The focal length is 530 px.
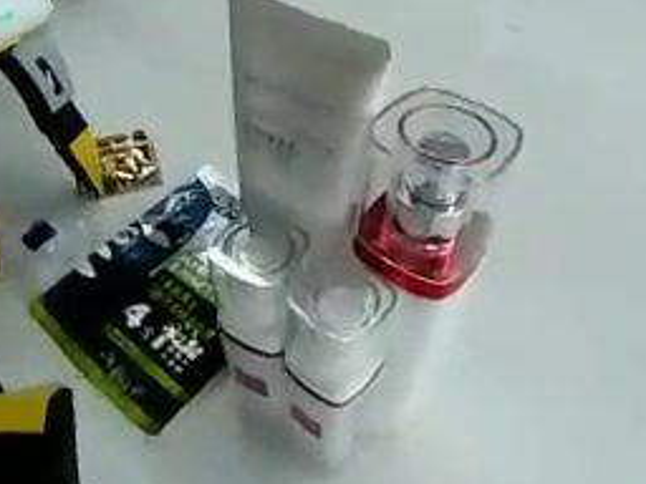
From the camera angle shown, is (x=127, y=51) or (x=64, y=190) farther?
(x=127, y=51)

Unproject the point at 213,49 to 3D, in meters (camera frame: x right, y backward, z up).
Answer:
(-0.109, -0.483, 0.183)

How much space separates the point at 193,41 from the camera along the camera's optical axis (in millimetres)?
492

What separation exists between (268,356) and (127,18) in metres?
0.483

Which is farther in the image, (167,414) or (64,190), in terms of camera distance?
(64,190)

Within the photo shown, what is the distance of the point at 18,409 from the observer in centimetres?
9.2

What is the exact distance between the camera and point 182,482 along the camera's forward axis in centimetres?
22.5

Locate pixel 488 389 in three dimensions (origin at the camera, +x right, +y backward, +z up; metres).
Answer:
(0.084, -0.263, -0.080)

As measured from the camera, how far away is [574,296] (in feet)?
0.996

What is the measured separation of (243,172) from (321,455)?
4.92 inches

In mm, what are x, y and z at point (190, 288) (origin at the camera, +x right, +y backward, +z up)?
(-75, -296, -28)

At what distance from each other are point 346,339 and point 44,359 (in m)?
0.196

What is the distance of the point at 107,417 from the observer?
9.57 inches

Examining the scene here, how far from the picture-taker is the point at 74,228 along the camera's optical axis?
0.323m

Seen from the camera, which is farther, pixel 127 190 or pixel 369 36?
pixel 127 190

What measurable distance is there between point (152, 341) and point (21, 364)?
0.079 m

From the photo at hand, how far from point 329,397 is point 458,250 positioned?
66mm

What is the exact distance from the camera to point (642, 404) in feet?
0.820

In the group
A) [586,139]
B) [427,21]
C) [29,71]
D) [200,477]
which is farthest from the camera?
[427,21]

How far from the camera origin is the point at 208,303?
0.952ft

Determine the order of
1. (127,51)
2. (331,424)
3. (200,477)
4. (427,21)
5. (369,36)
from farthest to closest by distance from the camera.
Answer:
(427,21), (127,51), (200,477), (331,424), (369,36)

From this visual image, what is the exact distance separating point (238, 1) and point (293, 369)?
121mm

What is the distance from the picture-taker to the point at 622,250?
0.329 metres
